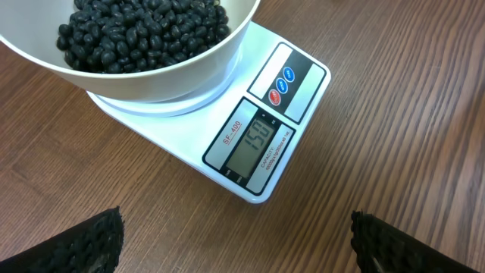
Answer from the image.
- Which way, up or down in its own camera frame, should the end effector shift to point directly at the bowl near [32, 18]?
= up
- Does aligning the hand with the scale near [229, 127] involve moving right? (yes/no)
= No
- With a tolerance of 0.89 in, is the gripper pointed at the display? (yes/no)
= No
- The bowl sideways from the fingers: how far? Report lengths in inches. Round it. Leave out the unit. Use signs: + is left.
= 6
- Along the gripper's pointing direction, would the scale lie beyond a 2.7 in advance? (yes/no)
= Yes
